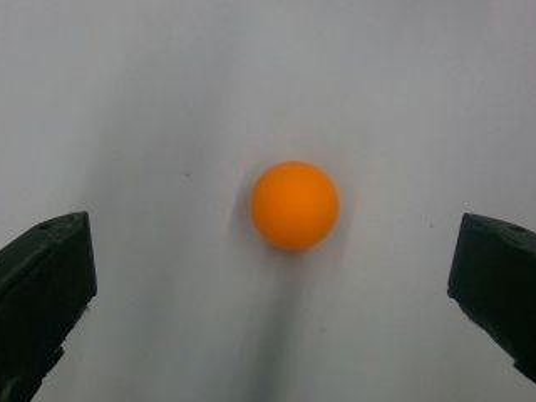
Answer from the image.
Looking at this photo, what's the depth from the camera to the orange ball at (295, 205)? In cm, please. 15.4 cm
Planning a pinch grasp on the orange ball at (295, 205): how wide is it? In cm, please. 3.8 cm
